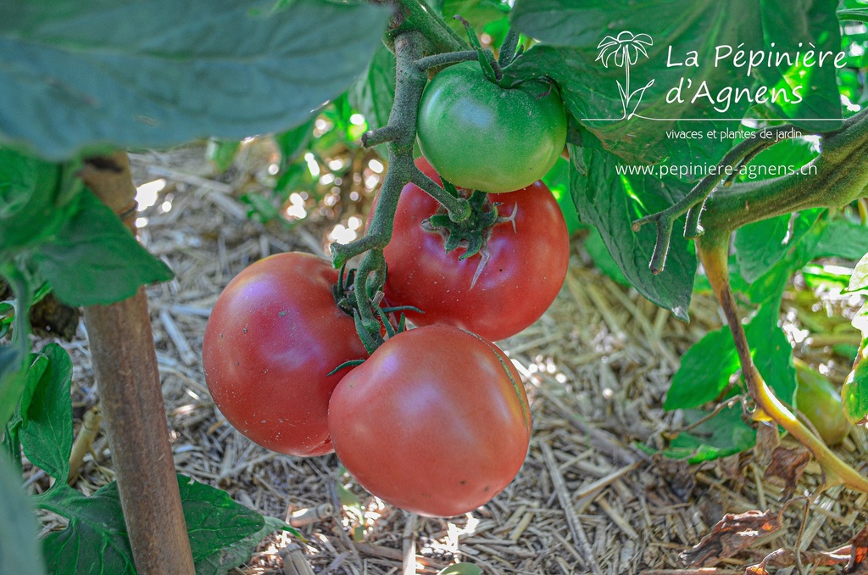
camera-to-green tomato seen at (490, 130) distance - 0.353 metres
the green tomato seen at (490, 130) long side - 0.053 metres
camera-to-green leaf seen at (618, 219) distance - 0.416 metres
